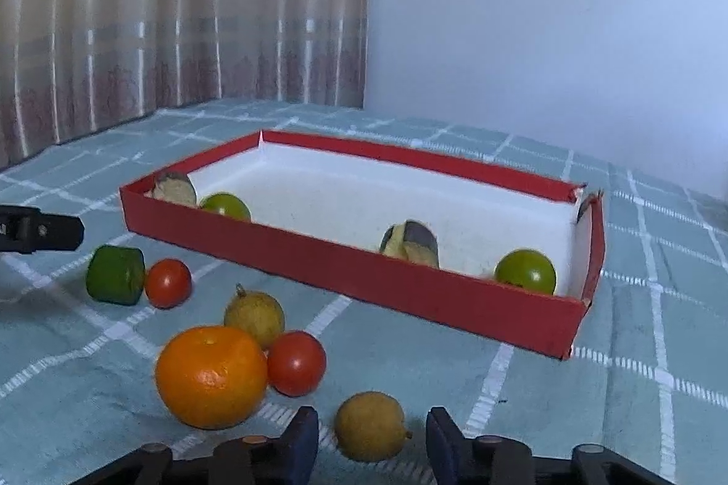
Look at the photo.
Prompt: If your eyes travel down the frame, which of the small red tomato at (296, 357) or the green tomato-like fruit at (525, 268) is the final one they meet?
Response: the small red tomato

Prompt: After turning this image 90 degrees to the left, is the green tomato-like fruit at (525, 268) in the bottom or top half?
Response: top

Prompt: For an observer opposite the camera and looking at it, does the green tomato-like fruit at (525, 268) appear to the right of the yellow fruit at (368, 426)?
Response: no

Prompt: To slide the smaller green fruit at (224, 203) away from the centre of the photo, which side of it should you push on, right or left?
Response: right

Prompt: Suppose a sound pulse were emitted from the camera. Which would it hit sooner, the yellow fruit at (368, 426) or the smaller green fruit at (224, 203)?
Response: the yellow fruit

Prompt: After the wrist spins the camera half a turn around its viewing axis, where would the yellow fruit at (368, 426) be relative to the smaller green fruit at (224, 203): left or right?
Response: left

